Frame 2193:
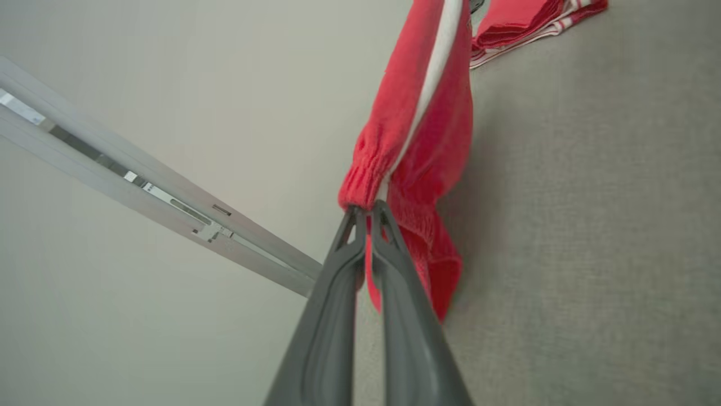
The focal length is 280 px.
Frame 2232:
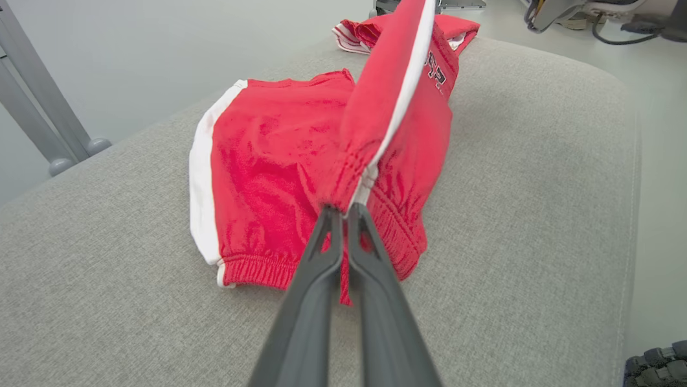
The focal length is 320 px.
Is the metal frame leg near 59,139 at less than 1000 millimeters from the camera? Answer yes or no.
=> Yes
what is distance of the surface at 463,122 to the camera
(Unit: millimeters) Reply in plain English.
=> I'd estimate 341 millimeters.
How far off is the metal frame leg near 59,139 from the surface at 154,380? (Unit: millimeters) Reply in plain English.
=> About 563 millimeters.
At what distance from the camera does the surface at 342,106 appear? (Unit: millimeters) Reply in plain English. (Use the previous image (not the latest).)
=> Close to 661 millimeters.
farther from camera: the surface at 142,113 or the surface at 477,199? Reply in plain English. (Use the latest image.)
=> The more distant is the surface at 142,113.
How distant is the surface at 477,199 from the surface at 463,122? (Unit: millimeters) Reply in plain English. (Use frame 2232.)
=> Around 113 millimeters, point to point.
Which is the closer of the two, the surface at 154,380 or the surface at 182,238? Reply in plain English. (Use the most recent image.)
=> The surface at 154,380 is nearer the lens.
